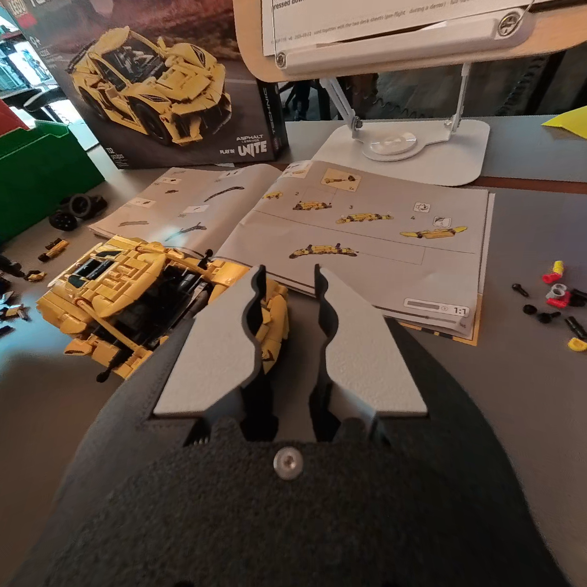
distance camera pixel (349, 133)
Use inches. 16.3 inches
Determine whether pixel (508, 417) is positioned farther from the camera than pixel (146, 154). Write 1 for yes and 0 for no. 0
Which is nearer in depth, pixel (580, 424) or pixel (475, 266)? pixel (580, 424)
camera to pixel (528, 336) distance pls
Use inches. 7.0 inches
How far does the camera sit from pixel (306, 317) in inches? 8.9 inches
